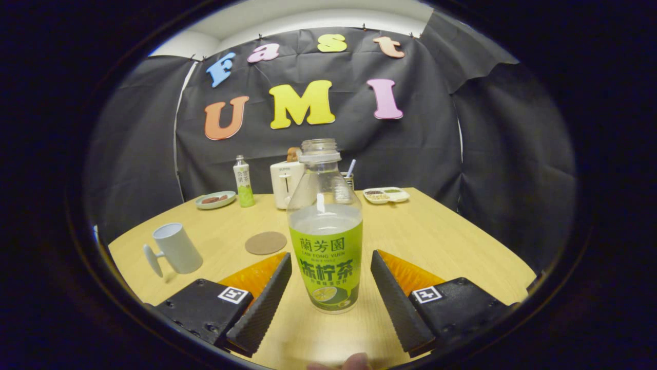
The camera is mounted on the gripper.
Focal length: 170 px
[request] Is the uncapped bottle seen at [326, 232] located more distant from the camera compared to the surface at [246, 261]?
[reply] No
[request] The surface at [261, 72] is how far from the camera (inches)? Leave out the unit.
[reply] 26.0
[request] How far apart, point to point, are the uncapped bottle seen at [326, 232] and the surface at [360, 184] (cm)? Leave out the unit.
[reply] 71.7
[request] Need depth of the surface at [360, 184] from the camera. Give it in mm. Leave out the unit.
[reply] 818
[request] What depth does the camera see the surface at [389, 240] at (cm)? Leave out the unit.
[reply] 32.1
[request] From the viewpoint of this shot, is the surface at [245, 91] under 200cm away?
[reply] Yes
